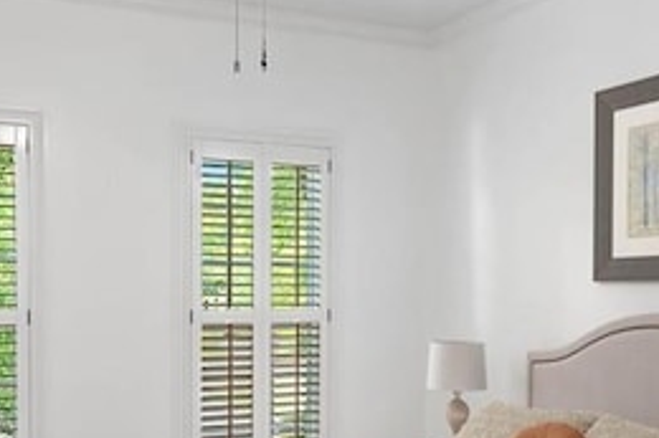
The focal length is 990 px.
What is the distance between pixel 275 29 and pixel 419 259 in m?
1.56

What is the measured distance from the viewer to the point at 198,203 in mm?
5180

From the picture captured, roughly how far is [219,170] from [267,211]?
1.14ft

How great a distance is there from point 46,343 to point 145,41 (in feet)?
5.29

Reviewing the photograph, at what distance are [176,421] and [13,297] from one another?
1.05m

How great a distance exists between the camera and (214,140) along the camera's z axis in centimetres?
523

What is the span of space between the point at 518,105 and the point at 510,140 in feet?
0.61

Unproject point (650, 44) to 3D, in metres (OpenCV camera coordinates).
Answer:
(1.35, -0.74, 4.29)

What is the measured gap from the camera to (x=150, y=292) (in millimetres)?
5038

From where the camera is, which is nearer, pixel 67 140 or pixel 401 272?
pixel 67 140

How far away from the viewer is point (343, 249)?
555 centimetres

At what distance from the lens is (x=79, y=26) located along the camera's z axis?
494 cm

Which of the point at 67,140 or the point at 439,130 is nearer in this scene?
the point at 67,140

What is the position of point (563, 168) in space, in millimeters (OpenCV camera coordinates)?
(1101, -237, 4750)

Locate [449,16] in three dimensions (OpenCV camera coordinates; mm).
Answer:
(658, -1116, 5543)

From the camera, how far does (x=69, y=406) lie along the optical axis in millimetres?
4821

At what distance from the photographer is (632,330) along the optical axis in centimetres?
416

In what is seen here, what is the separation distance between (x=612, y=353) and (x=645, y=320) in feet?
0.70

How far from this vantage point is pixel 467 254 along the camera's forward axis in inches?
214

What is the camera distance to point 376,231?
5670 mm
